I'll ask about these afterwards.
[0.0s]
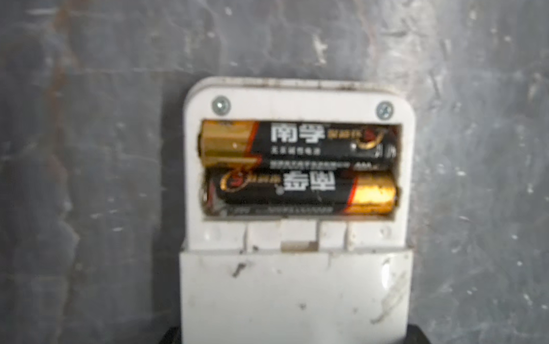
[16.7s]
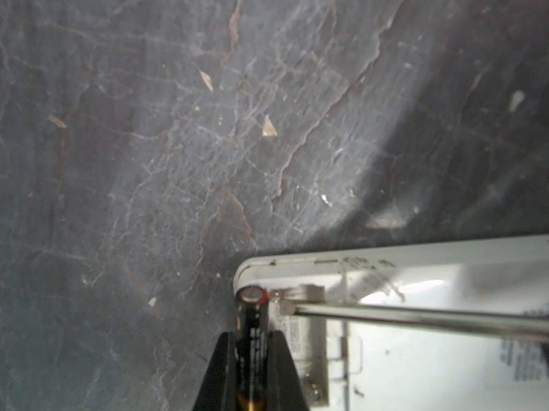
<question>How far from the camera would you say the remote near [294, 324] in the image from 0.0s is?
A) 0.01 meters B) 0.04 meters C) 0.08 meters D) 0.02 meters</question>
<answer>C</answer>
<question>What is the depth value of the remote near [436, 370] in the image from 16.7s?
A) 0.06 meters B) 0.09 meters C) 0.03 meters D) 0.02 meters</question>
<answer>B</answer>
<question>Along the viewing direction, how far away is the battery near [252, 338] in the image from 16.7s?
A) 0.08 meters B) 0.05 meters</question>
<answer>A</answer>
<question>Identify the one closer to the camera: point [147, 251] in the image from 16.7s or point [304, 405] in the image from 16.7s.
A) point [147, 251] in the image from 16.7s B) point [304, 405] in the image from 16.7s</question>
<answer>B</answer>
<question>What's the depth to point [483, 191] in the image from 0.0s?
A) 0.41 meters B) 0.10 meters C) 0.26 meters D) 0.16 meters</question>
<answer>B</answer>
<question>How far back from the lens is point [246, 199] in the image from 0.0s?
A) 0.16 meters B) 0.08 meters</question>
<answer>B</answer>
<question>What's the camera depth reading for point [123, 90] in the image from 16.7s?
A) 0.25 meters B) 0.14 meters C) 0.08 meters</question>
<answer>C</answer>
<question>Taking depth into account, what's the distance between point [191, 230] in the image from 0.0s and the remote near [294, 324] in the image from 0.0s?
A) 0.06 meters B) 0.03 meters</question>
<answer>B</answer>
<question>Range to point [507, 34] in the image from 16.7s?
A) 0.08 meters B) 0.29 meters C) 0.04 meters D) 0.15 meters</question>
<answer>A</answer>
